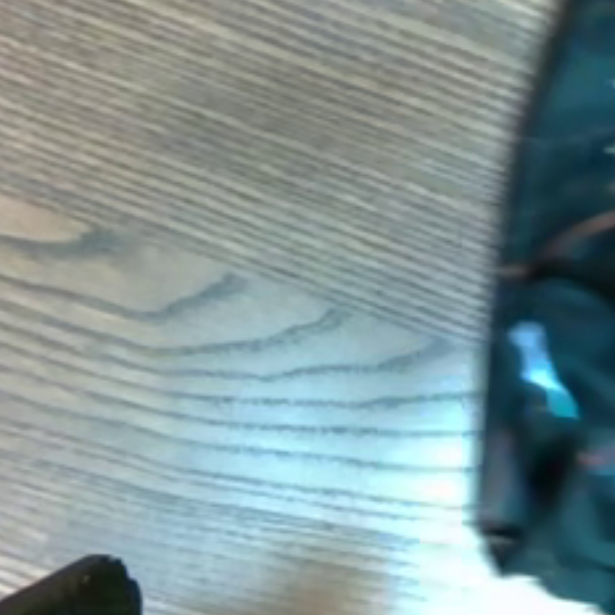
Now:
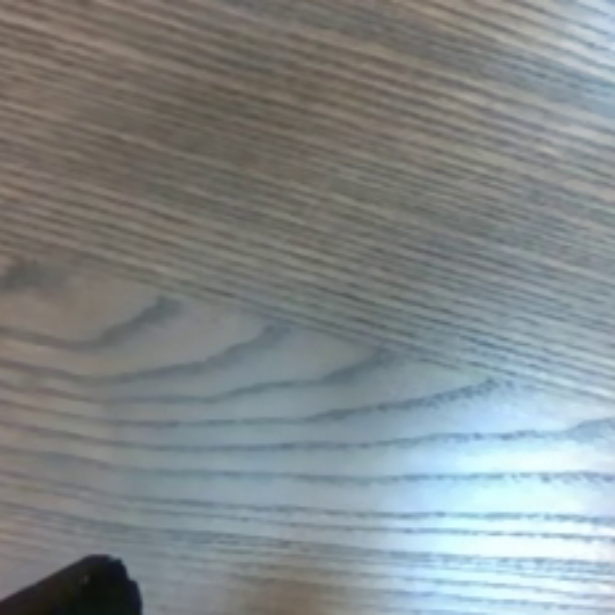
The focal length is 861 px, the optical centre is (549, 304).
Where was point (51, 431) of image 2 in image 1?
[110, 398]
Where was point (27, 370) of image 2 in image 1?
[92, 336]
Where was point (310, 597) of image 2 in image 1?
[347, 582]
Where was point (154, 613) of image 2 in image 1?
[193, 587]
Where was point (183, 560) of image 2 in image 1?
[227, 535]
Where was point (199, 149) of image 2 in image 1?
[277, 129]
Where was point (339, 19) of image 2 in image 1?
[425, 10]
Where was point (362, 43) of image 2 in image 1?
[447, 35]
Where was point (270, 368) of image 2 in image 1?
[329, 350]
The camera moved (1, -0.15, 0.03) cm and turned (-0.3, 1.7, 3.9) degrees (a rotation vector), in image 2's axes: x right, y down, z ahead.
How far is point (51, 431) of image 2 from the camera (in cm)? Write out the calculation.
Same point in image 1: (110, 398)
Lens distortion: small
Corrected for the turn = (110, 398) rotated by (0.3, -1.7, -3.9) degrees = (85, 426)
Disparity in x = 85 - 51 = 34 px
Pixels from centre = 85 - 549 = -464 px
Depth = (focal length × move right - pixels from centre × move ahead) / disparity = (861 × 1 - (-464) × 0.03) / 34 = (861 - (-13.92)) / 34 = 874.92 / 34 = 25.7 cm
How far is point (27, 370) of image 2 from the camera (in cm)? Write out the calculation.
Same point in image 1: (92, 336)
Lens distortion: small
Corrected for the turn = (92, 336) rotated by (0.3, -1.7, -3.9) degrees = (62, 364)
Disparity in x = 62 - 27 = 35 px
Pixels from centre = 62 - 549 = -487 px
Depth = (focal length × move right - pixels from centre × move ahead) / disparity = (861 × 1 - (-487) × 0.03) / 35 = (861 - (-14.61)) / 35 = 875.61 / 35 = 25.0 cm
